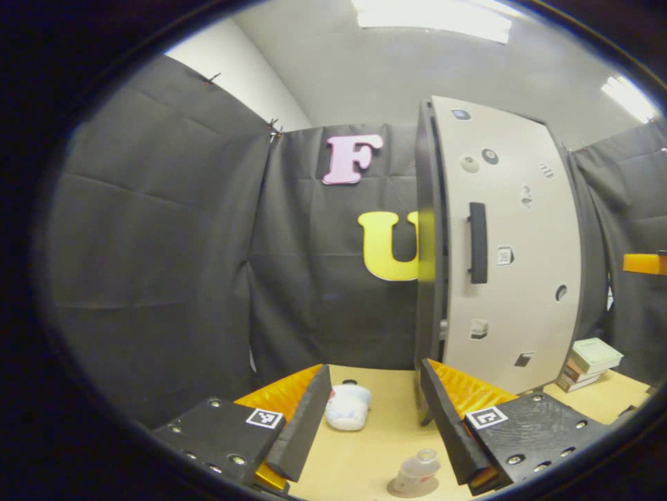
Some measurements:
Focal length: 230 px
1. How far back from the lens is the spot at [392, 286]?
Roughly 91.0 centimetres.
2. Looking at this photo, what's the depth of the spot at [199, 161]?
Estimated at 77.8 centimetres.
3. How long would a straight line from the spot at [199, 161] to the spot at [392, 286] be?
Best guess: 106.4 centimetres.
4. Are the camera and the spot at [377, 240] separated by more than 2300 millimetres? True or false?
false
